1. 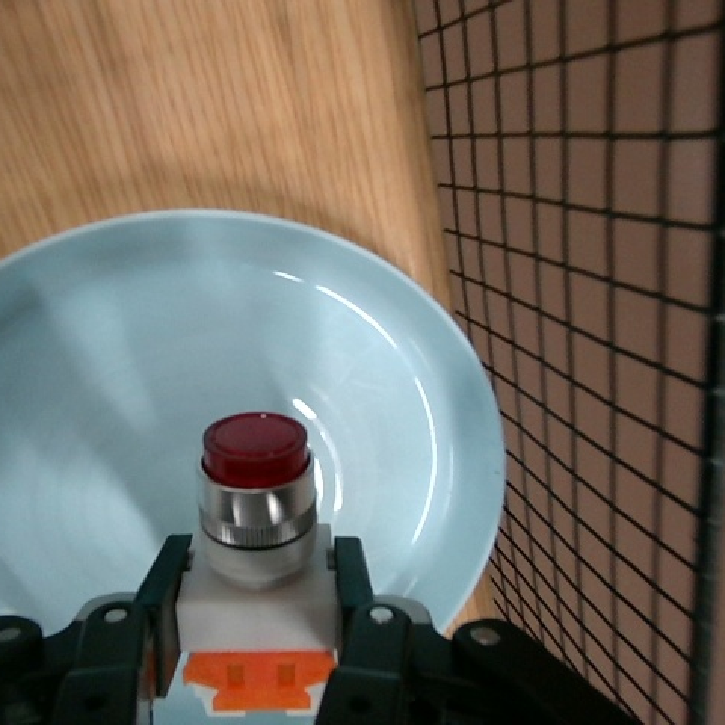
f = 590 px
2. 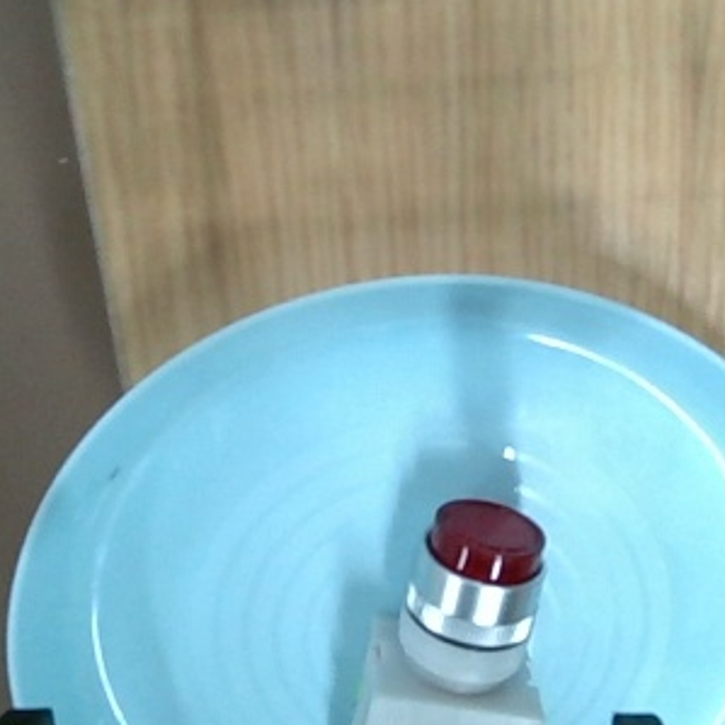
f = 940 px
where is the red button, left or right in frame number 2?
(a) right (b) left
a

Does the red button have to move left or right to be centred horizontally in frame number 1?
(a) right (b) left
a

